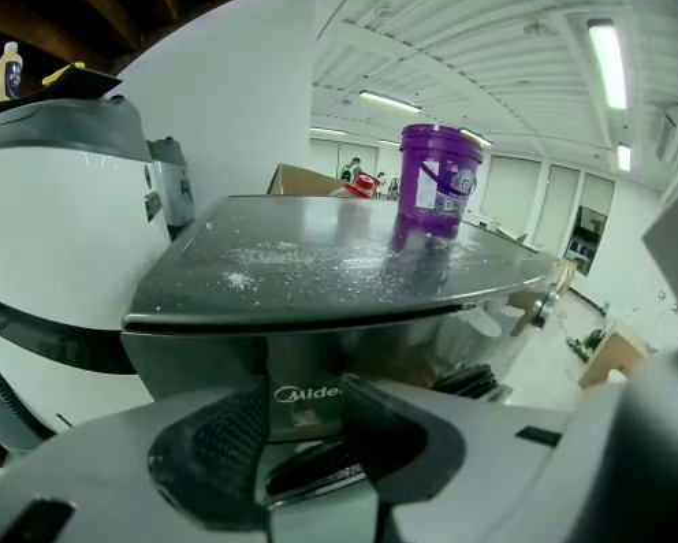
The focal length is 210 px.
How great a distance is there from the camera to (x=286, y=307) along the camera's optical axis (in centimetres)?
10.3

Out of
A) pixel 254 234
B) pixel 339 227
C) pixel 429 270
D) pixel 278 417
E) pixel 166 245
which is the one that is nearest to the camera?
pixel 278 417

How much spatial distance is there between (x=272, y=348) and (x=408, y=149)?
0.428 metres

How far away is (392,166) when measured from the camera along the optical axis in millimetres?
5535

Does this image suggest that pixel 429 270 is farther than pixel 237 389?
Yes

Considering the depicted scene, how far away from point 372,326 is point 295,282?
5.5 cm

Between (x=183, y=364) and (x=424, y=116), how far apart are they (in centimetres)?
557.4

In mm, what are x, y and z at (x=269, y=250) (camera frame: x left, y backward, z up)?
(60, -172, 18)

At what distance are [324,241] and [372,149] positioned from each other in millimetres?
6200

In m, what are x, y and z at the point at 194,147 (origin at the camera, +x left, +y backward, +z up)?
(0.881, -0.989, 0.805)

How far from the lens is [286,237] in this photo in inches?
7.78

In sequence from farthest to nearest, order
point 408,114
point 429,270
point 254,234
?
point 408,114 > point 254,234 > point 429,270

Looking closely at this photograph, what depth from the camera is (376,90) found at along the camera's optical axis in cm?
316.6

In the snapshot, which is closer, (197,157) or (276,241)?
(276,241)

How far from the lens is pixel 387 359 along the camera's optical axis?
5.21 inches

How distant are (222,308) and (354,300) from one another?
72mm

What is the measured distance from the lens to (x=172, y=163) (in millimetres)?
746

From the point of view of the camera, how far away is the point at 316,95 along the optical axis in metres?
3.412

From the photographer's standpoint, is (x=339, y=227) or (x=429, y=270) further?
(x=339, y=227)

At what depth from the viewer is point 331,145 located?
16.358 feet

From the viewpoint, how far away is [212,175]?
1132 mm

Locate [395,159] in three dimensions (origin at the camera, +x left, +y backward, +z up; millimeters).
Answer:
(-1684, -5490, 3169)

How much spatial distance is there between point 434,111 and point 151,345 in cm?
533.5
